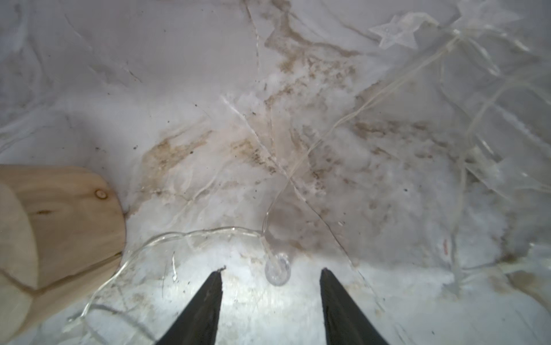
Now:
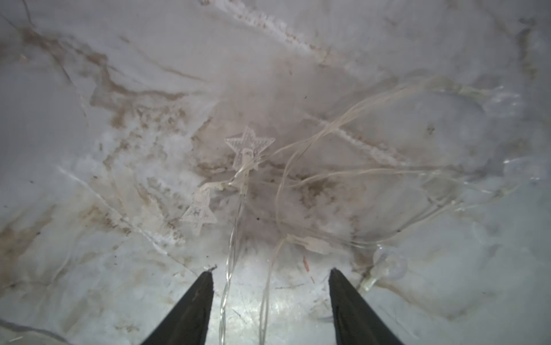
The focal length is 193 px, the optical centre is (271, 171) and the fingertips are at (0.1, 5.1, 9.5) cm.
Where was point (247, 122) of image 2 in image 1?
[417, 93]
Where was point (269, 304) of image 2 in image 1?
[396, 275]
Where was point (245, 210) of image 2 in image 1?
[394, 179]
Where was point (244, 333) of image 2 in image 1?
[363, 296]
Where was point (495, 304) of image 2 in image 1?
out of view
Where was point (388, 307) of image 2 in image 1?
[527, 316]
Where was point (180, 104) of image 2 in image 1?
[352, 62]
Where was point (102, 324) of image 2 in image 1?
[230, 248]
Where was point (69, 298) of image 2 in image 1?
[205, 217]
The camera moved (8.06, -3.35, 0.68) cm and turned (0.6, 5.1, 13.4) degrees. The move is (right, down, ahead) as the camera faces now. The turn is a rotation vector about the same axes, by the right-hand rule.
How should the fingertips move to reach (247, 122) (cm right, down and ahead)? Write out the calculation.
Match in image 1: (417, 93)
Lens distortion: small
With the camera's turn undone = (417, 93) rotated by (-0.6, -5.1, -13.4) degrees = (371, 72)
Disparity in x = 371 − 247 = 124 px
Pixels from centre = 371 − 271 = 100 px
Depth = (focal length × move right − pixels from centre × move ahead) ÷ disparity = (193 × 8.06 − 100 × 0.68) ÷ 124 = (1555.58 − 68) ÷ 124 = 1487.58 ÷ 124 = 12.0 cm
Right of the camera ≈ -1.5 cm
Down from the camera ≈ -2.8 cm
From the fingertips = (right, down, depth) − fingertips = (-1.5, -2.8, 12.0) − (0.1, 5.1, 9.5) = (-1.6, -7.9, 2.5) cm
If I closed now, would that point be between the fingertips? no
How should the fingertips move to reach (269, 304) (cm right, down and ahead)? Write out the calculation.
Match in image 1: (396, 275)
Lens distortion: small
With the camera's turn undone = (396, 275) rotated by (-0.6, -5.1, -13.4) degrees = (393, 243)
Disparity in x = 393 − 269 = 124 px
Pixels from centre = 393 − 271 = 122 px
Depth = (focal length × move right − pixels from centre × move ahead) ÷ disparity = (193 × 8.06 − 122 × 0.68) ÷ 124 = (1555.58 − 82.96) ÷ 124 = 1472.62 ÷ 124 = 11.9 cm
Right of the camera ≈ -0.1 cm
Down from the camera ≈ 7.6 cm
From the fingertips = (right, down, depth) − fingertips = (-0.1, 7.6, 11.9) − (0.1, 5.1, 9.5) = (-0.2, 2.5, 2.4) cm
If I closed now, would that point be between the fingertips? no
